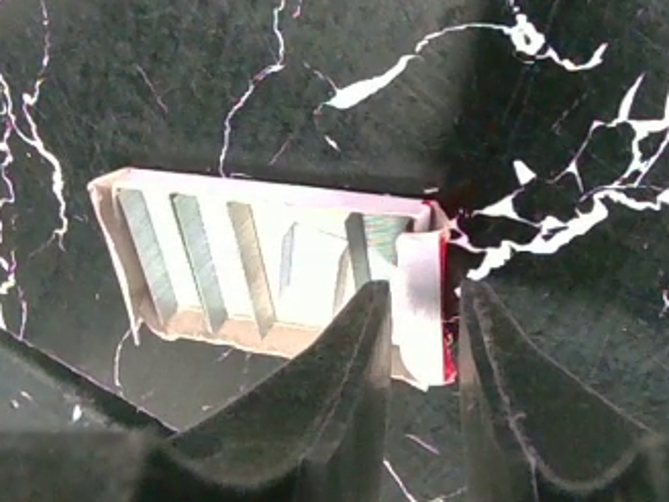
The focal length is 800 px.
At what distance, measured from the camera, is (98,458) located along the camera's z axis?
0.035 metres

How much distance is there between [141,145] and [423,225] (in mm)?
63

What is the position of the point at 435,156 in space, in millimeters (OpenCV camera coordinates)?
(19, -17, 146)

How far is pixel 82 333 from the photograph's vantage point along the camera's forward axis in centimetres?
21.8

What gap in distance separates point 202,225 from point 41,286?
61 mm

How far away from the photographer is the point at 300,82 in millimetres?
148

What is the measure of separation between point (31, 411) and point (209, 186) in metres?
0.128

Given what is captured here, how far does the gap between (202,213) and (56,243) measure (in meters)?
0.049

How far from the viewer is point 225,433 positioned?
0.266 ft

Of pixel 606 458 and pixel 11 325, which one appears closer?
pixel 606 458

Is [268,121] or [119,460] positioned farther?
[268,121]

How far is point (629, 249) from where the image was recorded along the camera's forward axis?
141mm

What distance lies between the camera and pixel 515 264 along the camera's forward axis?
6.02 inches

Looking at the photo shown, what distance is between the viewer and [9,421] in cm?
26.7

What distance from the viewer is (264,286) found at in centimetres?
18.0

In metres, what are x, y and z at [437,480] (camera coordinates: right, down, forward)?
(0.026, 0.056, 0.199)

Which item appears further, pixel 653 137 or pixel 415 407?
pixel 415 407

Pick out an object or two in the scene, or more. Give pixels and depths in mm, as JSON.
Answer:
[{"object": "open white tray", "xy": [258, 268], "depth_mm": 177}]
